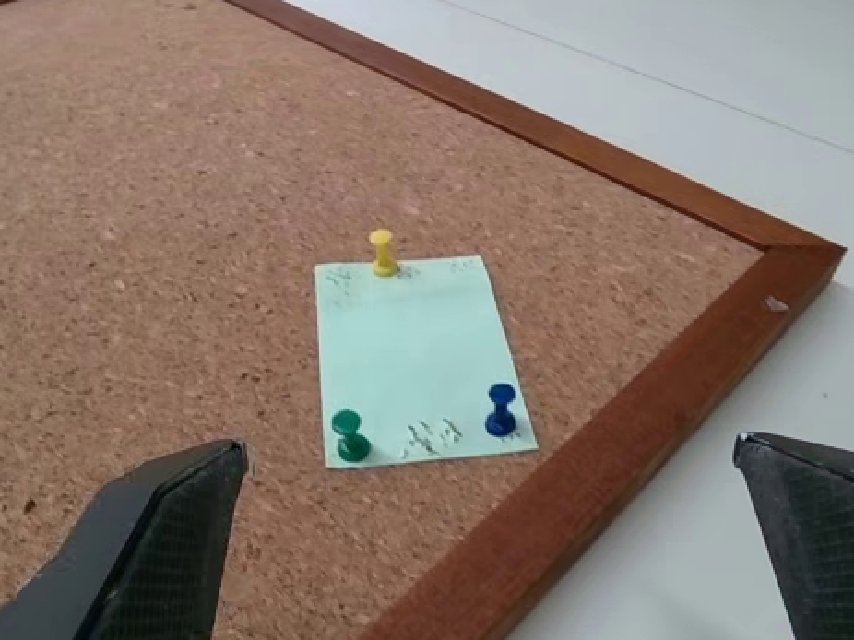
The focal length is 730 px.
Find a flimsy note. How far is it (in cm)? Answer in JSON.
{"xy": [410, 362], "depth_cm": 19.2}
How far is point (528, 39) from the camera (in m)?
0.360
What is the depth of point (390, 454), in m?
0.172
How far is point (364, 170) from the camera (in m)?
0.256
